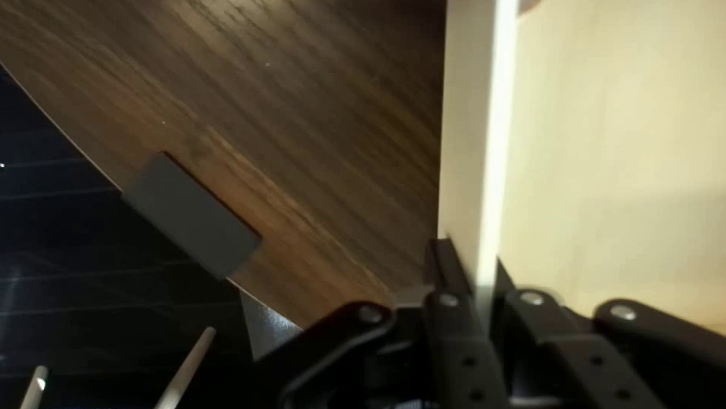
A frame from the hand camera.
**I need the actual distance from pixel x=65, y=406 to pixel x=145, y=359, not the on-screen one. Give it in feet.**
It's about 1.0 ft.

**Is the gap between the camera and pixel x=161, y=251 smaller than 3 ft? True or false?**
False

**If you measured straight from pixel x=113, y=278 to pixel x=161, y=251 with a ruler, what would you get? Give it in feet.**
Looks like 0.5 ft.

**What is the depth value of pixel x=145, y=359? Give it in feet.**
I'd say 4.8 ft.

